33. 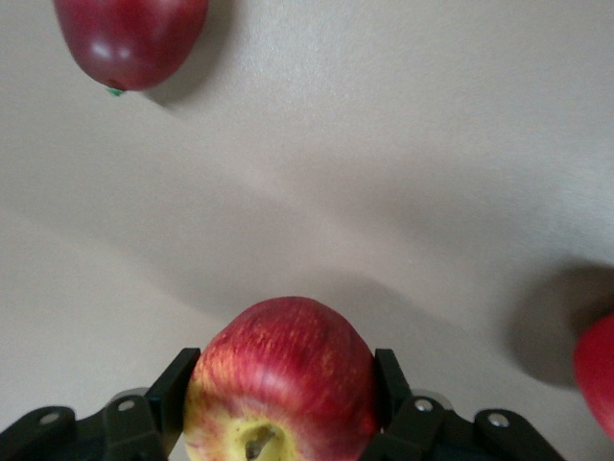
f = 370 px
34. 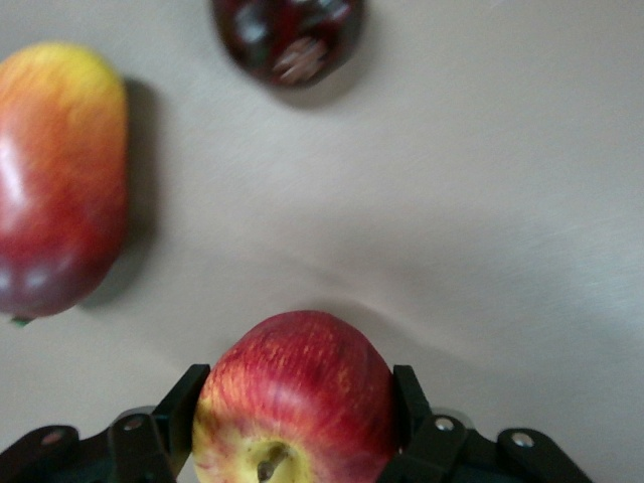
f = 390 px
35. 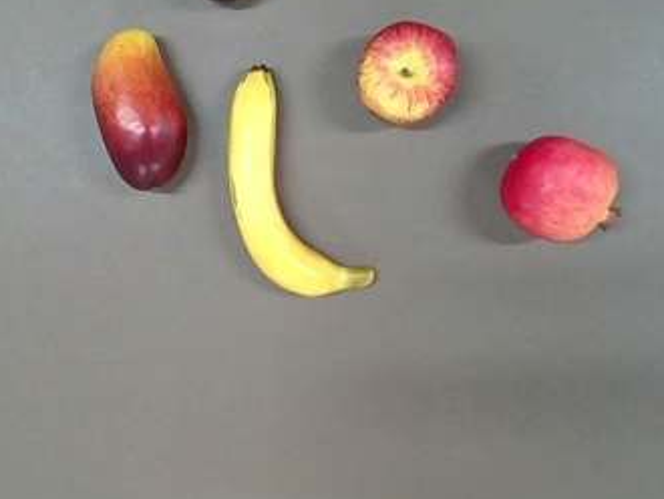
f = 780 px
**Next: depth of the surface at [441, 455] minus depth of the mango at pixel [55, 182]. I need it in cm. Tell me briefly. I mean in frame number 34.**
Around -6.0 cm, I think.

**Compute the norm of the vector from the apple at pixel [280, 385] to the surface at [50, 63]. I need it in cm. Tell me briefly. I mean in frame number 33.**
Approximately 23.5 cm.

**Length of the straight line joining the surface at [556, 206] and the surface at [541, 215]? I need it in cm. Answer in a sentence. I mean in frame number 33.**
They're about 0.9 cm apart.

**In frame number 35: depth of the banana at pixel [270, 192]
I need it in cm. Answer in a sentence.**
Its depth is about 61.4 cm.

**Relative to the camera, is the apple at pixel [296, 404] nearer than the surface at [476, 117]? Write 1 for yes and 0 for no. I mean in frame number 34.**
1

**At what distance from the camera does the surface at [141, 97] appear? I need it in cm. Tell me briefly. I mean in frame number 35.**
Roughly 58.2 cm.

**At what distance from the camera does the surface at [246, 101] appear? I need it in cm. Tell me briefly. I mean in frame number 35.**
Roughly 60.6 cm.

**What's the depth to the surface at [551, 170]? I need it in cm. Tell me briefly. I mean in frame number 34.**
Depth: 18.1 cm.

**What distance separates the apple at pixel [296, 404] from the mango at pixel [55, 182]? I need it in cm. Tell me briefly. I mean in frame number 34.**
12.9 cm or so.

